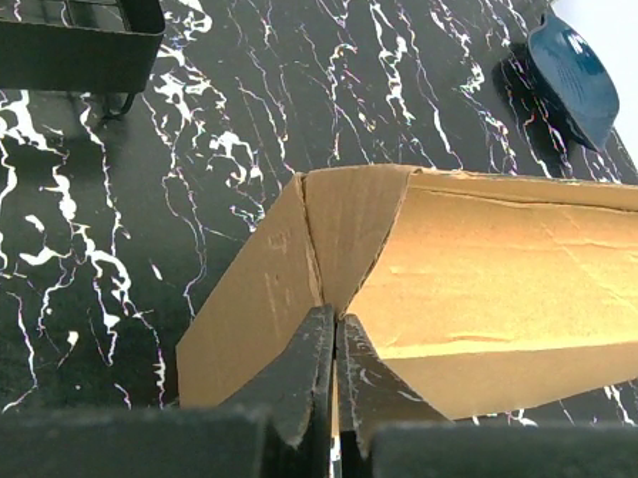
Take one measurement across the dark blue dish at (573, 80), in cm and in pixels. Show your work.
Actual span ≈ 15.9 cm
Opposite edges: (536, 27), (608, 135)
Span in pixels = √((608 - 536)² + (135 - 27)²) = 130 px
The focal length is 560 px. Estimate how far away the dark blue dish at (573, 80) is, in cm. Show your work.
Depth = focal length · actual span / span in pixels = 560 · 15.9 / 130 = 68.5 cm
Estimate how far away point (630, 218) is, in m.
0.252
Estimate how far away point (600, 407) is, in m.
0.482
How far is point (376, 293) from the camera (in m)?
0.164
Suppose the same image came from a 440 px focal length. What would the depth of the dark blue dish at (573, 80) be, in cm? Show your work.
Depth = focal length · actual span / span in pixels = 440 · 15.9 / 130 = 53.8 cm
